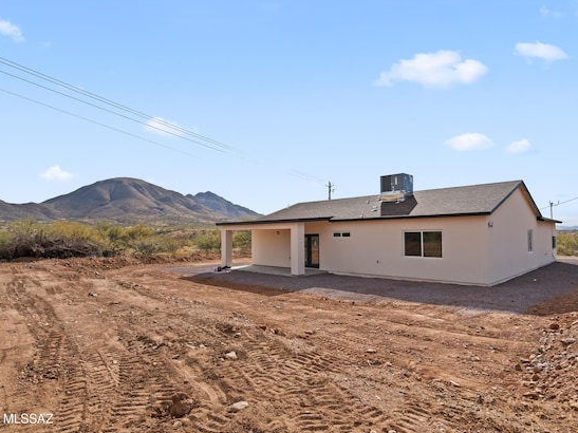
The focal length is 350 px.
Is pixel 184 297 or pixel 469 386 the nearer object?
pixel 469 386

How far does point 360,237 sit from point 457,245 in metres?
3.82

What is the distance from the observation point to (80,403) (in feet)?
12.1

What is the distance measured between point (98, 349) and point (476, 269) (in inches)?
436

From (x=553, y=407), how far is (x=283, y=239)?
1511 cm

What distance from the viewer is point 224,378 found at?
4272 mm

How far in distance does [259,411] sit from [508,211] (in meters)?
13.1

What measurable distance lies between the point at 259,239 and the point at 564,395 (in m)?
16.4

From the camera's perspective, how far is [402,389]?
154 inches

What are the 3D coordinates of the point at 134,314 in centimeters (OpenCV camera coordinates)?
(-341, 217, 793)

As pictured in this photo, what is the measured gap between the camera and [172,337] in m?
6.00

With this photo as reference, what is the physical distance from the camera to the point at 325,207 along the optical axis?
18.7 m

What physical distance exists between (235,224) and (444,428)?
583 inches

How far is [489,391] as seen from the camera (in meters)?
3.94

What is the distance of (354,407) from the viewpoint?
346 cm

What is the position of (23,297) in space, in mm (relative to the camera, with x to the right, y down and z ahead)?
(-7217, 2209, 9841)

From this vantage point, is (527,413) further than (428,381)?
No

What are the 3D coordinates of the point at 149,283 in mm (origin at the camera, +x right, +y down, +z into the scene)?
(-5141, 2489, 13205)

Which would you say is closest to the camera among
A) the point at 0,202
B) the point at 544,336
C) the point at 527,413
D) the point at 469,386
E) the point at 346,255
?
the point at 527,413

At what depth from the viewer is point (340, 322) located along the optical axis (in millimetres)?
7233

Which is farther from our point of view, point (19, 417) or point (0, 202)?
point (0, 202)

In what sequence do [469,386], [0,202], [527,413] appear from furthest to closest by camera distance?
[0,202] > [469,386] > [527,413]

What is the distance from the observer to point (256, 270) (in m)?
16.9
